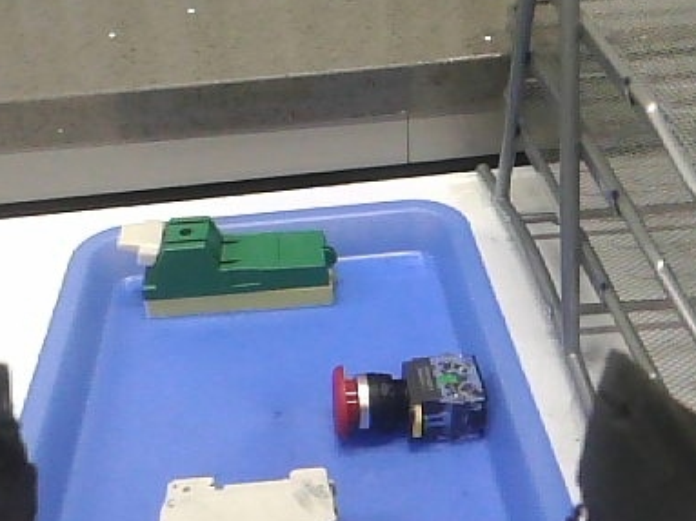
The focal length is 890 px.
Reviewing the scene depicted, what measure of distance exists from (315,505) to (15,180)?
0.394 m

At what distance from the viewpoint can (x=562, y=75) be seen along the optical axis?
0.436m

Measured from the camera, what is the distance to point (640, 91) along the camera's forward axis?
37.2cm

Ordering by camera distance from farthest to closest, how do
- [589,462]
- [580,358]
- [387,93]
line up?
[387,93] > [580,358] > [589,462]

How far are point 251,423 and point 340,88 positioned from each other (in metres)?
0.267

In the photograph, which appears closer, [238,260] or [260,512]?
[260,512]

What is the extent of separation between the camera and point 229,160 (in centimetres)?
66.8

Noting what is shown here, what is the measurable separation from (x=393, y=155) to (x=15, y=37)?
1.068ft

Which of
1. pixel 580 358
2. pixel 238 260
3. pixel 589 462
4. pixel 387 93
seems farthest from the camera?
pixel 387 93

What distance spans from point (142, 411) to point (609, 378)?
1.368ft

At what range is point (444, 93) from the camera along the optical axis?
25.51 inches

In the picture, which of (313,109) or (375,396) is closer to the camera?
(375,396)

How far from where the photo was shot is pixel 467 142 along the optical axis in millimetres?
679

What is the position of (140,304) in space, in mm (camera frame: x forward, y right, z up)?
(570, -133, -28)

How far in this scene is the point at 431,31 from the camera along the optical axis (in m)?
0.674

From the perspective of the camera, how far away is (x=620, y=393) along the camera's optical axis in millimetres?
103

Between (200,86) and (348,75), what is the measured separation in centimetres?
10.5

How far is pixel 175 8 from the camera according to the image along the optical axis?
75.1 cm

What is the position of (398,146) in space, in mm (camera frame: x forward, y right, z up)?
(675, 39, 87)

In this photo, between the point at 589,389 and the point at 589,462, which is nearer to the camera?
the point at 589,462

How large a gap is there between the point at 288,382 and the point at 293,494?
11.7 cm

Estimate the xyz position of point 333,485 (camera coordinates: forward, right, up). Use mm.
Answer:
(406, -7, -101)

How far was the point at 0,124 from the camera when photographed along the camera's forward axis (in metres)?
0.628
